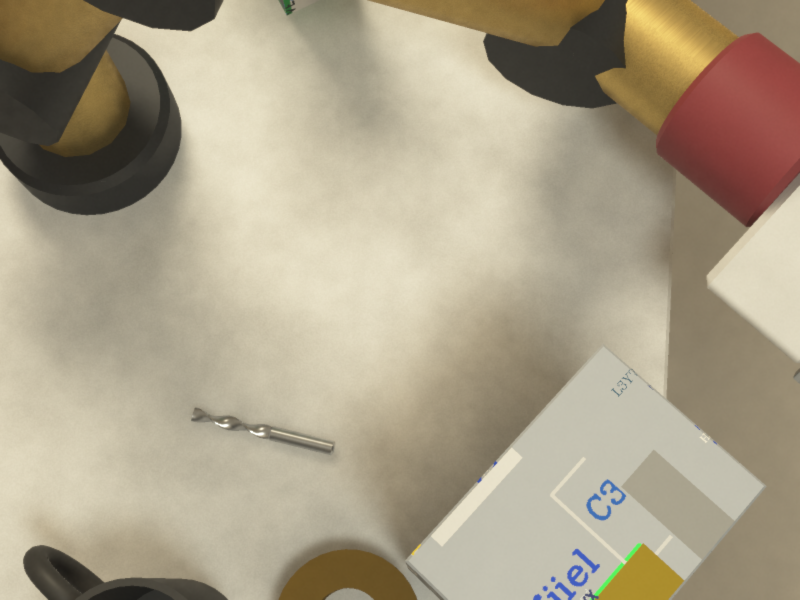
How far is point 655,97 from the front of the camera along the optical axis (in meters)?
0.436

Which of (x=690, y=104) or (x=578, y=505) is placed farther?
(x=690, y=104)

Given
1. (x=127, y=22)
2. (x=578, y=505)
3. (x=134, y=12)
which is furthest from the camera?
(x=127, y=22)

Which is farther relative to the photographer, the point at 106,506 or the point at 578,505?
the point at 106,506

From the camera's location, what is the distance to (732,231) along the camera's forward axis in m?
1.336

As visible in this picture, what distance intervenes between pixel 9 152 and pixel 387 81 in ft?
0.635

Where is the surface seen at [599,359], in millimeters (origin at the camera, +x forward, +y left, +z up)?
(330, -63, -19)

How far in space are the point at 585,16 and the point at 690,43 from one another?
4.5cm

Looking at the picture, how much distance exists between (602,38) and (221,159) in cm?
21.0

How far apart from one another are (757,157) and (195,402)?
280 mm

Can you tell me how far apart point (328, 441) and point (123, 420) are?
0.101 meters

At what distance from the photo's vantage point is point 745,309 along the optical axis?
0.423 m

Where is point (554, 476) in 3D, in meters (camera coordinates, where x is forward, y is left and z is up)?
(0.321, -0.048, -0.055)

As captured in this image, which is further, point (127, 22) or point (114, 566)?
point (127, 22)

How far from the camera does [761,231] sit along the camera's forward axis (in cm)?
41.9

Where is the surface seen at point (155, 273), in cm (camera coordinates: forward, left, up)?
(52.2, 12.3, 1.3)

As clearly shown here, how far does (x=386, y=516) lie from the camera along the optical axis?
1.605 ft

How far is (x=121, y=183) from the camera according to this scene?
1.650 feet

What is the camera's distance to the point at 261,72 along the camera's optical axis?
551mm

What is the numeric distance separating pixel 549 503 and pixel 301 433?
0.199 m

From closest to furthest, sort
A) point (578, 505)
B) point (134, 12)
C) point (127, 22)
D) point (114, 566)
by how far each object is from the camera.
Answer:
point (134, 12), point (578, 505), point (114, 566), point (127, 22)

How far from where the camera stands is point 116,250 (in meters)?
0.526

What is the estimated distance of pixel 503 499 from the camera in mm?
319
